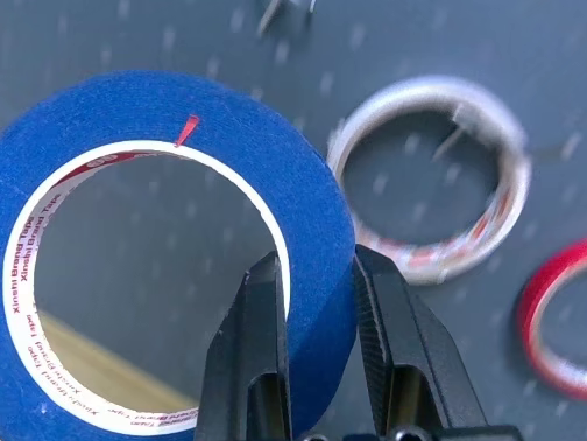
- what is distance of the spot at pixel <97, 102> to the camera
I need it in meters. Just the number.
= 0.112
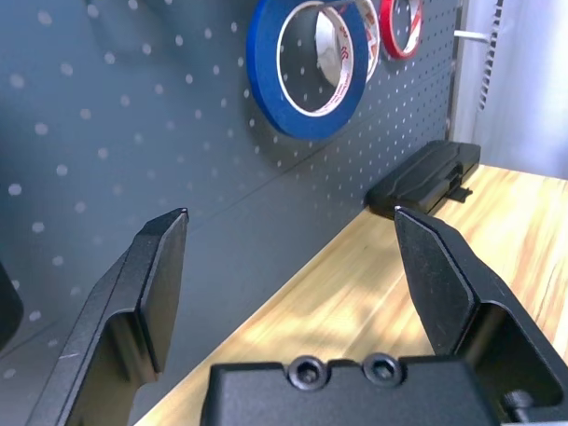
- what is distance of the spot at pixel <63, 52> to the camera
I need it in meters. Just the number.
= 0.189
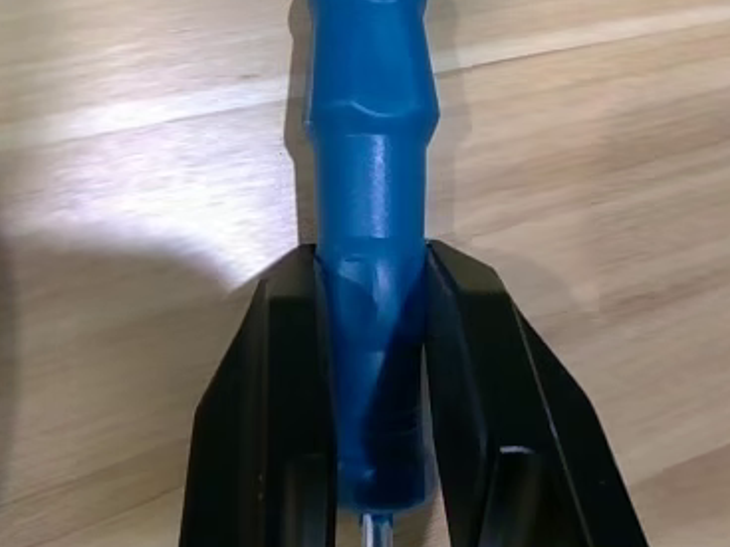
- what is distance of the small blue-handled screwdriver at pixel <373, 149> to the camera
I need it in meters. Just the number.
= 0.116
